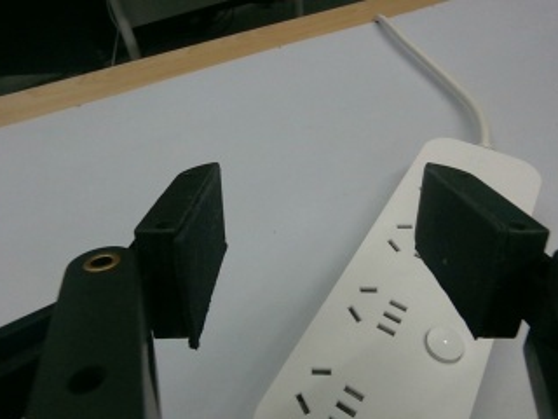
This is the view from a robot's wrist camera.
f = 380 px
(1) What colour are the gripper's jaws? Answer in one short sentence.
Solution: The gripper's jaws are black.
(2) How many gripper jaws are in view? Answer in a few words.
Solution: Two jaws
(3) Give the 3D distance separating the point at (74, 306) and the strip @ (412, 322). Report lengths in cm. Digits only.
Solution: 13.3
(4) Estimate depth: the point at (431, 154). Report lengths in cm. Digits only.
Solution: 22.2
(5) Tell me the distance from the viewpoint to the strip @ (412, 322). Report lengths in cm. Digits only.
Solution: 15.6
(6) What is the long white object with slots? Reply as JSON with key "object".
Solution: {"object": "power strip"}
